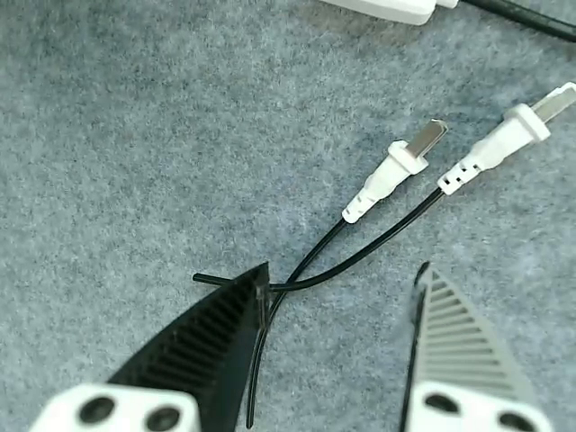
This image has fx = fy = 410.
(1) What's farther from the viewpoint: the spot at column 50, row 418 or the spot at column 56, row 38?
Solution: spot at column 56, row 38
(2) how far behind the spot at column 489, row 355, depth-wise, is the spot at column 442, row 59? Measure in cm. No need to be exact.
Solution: 7
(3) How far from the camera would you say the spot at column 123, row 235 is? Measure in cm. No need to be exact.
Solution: 21
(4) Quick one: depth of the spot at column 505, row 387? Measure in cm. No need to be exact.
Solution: 8
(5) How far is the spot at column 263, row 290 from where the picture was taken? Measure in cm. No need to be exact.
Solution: 12
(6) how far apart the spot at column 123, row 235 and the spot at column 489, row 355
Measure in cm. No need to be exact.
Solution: 18
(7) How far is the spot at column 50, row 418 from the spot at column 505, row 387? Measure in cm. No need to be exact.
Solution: 8
